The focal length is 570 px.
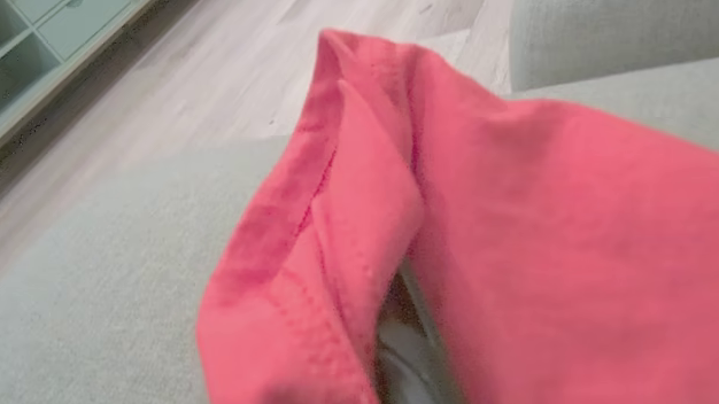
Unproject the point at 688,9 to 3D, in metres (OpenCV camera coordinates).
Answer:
(0.219, -0.128, 0.381)

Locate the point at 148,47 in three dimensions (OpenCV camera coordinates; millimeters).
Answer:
(-868, -637, 2313)

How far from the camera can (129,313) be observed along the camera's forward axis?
28.9cm

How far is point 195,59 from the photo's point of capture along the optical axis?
1.891 m

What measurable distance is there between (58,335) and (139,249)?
0.215 feet

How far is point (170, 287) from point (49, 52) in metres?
1.974

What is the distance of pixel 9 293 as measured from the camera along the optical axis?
0.394 meters

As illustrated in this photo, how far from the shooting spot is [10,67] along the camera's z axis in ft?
6.299

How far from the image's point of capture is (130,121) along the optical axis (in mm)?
1737

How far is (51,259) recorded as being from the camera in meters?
0.403

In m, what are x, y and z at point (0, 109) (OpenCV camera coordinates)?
(-1.212, -0.313, 1.869)

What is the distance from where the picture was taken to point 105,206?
43.8 cm

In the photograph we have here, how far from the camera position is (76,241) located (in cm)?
40.6

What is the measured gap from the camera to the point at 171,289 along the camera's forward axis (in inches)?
11.27
